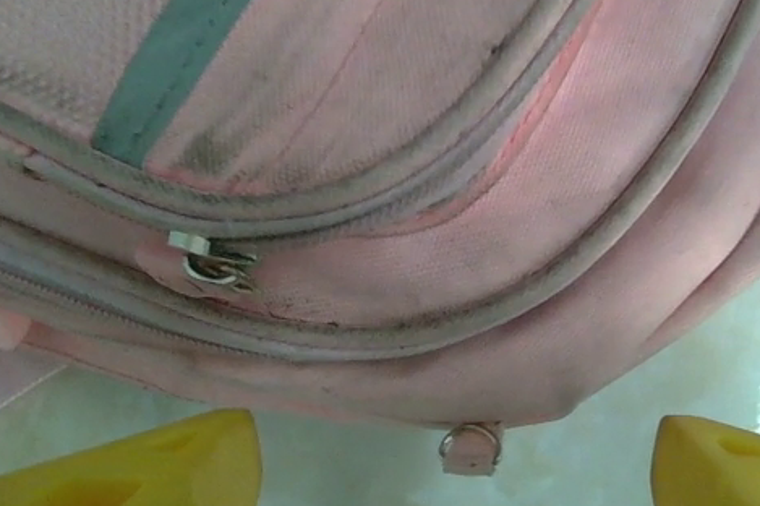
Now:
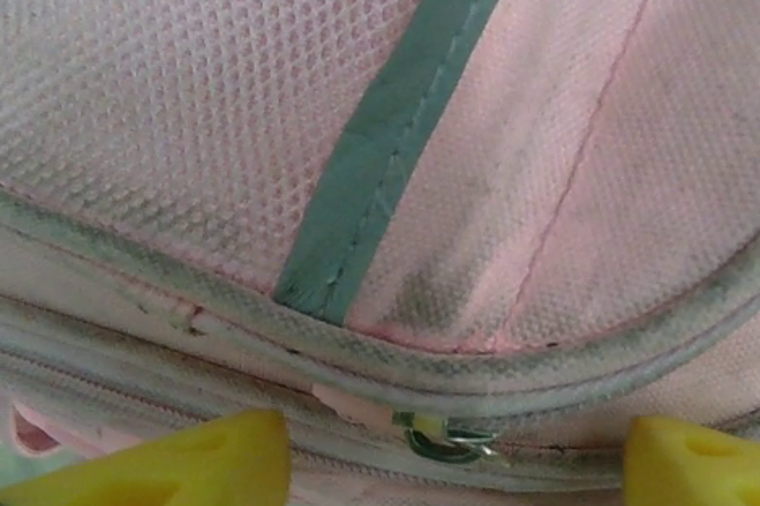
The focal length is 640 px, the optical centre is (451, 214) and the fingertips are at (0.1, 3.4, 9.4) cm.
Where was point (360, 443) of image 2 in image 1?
[176, 313]
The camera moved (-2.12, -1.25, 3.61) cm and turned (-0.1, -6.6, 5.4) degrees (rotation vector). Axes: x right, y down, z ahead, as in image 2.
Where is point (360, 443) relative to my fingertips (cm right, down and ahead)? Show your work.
In image 1: (176, 313)
Lens distortion: small
Without the rotation = (176, 313) rotated by (0.1, 6.6, -5.4) degrees = (269, 329)
Parallax in y = 329 − 443 = -114 px
Pixels from centre = 329 − 214 = 115 px
Depth = (focal length × move down − pixels from centre × move ahead) / parallax = (640 × (-1.25) − 115 × 3.61) / (-114) = (-800 − 415.15) / (-114) = -1215.15 / (-114) = 10.7 cm
Right of the camera = (x − centre x) × depth / focal length = (360 − 451) × 10.7 / 640 = -1.5 cm
Down from the camera = (y − centre y) × depth / focal length = (443 − 214) × 10.7 / 640 = 3.8 cm
From the fingertips = (right, down, depth) − fingertips = (-1.5, 3.8, 10.7) − (0.1, 3.4, 9.4) = (-1.6, 0.4, 1.3) cm
Between the fingers? maybe
